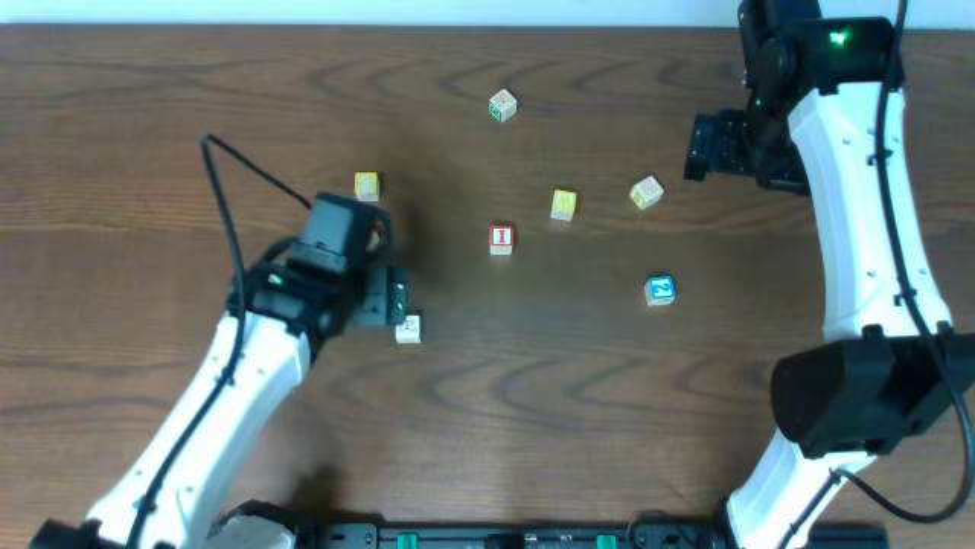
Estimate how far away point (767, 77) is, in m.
0.52
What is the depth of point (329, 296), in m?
0.56
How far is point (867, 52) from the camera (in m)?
0.49
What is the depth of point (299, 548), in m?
0.69
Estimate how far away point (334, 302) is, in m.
0.55
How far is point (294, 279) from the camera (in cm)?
54.5
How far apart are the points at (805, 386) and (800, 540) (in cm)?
24.3
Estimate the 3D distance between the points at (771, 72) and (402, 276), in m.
0.41
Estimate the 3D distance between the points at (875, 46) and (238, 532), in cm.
64.5
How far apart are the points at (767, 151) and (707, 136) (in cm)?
9.0
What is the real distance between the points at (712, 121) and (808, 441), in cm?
34.3
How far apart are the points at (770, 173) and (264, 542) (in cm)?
57.8
